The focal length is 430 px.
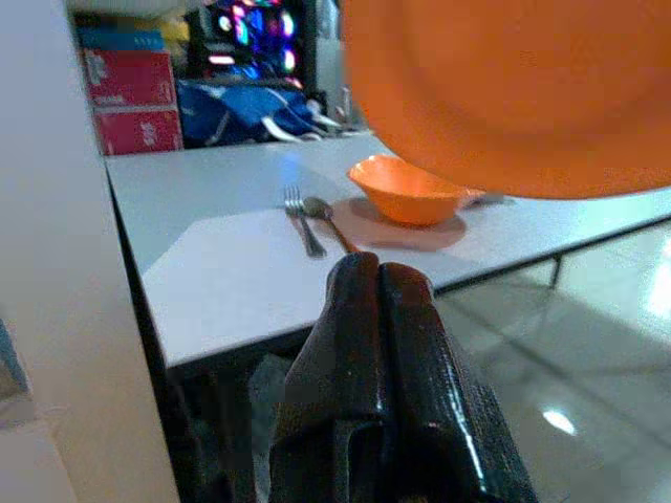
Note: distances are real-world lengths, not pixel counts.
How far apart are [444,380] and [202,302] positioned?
34.0 centimetres

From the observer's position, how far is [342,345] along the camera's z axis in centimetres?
6.6

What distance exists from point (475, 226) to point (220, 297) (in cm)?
33.9

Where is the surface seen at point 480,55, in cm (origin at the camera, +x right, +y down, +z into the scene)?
(7.3, -10.3, 22.0)

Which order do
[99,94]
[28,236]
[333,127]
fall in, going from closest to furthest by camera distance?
[28,236], [99,94], [333,127]

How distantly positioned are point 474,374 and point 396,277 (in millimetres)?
27

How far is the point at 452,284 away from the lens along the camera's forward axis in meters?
0.431

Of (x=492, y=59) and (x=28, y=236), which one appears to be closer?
(x=492, y=59)

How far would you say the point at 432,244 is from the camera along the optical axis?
0.501 m

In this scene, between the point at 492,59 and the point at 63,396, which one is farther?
the point at 63,396

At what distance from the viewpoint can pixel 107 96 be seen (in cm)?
83.6

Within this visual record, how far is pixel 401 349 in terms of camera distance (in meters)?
0.067

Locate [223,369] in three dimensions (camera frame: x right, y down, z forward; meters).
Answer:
(-0.095, 0.094, 0.346)

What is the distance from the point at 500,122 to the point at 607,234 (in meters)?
0.421

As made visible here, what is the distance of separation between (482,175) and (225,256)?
299 mm

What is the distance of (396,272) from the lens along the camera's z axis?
9.0cm

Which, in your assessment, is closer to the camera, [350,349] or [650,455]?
[350,349]

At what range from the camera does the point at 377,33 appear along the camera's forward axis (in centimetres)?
24.3

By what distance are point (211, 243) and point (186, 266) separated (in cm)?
5.7

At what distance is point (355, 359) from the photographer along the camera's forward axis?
6.4 centimetres

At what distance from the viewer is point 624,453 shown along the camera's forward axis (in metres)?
0.952

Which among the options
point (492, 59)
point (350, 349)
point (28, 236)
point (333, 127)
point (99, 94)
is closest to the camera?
point (350, 349)

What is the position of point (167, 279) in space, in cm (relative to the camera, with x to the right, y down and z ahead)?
(-16.4, 2.4, 40.3)
